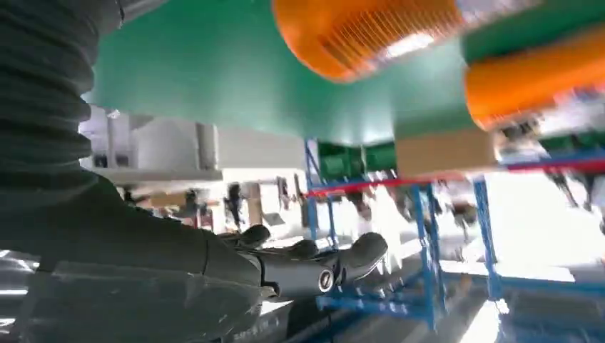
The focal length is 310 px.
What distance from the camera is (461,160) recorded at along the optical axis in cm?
76.4

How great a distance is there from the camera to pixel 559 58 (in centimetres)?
30.2

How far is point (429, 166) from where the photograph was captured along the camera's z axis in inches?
31.80

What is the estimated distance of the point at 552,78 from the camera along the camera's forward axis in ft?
1.009

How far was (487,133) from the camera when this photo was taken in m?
0.743

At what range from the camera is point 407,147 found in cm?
85.3

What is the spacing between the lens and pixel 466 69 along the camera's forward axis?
0.380 meters

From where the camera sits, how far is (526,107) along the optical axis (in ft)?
1.111

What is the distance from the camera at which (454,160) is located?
0.774 metres
